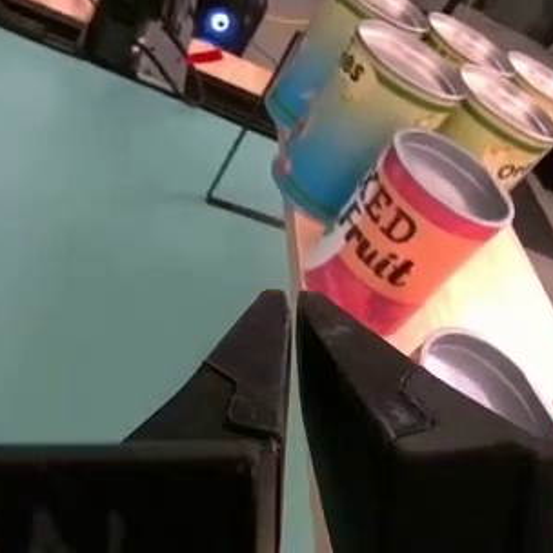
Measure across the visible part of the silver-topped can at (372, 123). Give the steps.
Real size ~ 11.1 cm
Opposite edges: (314, 217), (421, 44)
Size in the image = sqrt((421 - 314)**2 + (217 - 44)**2) = 203 px
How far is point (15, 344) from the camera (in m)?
0.367
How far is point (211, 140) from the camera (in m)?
0.623
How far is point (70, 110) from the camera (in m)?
0.552
